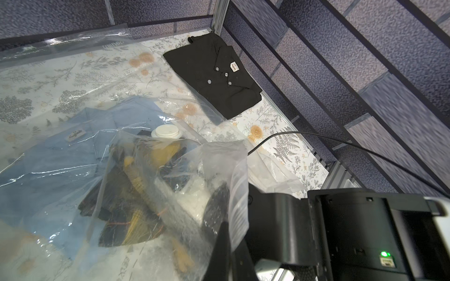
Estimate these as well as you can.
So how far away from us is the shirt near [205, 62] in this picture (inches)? Approximately 21.0 inches.
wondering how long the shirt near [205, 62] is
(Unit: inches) Approximately 12.3 inches.
